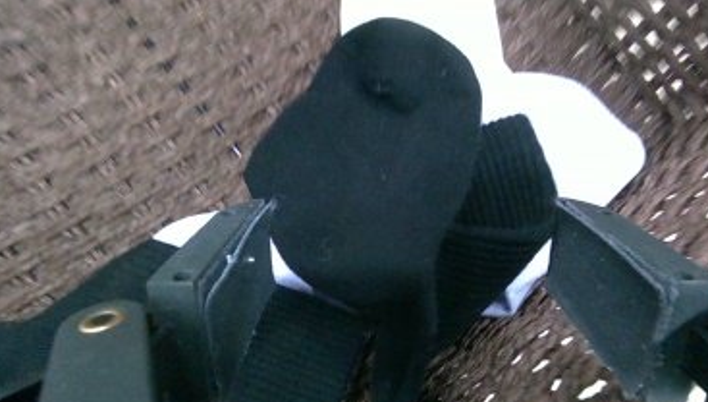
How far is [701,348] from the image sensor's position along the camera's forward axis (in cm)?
6.2

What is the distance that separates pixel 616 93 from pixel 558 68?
3.6 centimetres

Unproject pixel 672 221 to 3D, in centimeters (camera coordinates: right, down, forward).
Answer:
(10.9, 0.7, 13.8)

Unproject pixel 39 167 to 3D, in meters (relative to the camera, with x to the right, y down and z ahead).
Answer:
(-0.131, -0.014, 0.179)

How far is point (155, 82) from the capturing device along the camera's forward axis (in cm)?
19.0

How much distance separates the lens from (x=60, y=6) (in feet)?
0.609

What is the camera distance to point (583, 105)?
187 millimetres

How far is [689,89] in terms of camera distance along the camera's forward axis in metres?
0.194

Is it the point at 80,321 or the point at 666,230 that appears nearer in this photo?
the point at 80,321

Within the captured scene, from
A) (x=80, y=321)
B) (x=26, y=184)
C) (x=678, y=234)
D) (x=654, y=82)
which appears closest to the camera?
(x=80, y=321)

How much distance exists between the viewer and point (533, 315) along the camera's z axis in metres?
0.150

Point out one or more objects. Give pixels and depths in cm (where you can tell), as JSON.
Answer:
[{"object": "black sock", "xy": [386, 188]}, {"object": "white sock", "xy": [581, 130], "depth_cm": 18.0}]

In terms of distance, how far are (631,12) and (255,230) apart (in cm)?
21.4

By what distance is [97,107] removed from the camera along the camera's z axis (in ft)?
0.606

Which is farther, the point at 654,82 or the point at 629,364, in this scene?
the point at 654,82

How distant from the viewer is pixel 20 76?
0.593ft

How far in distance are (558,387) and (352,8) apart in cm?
17.6

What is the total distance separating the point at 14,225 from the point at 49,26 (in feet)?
0.282
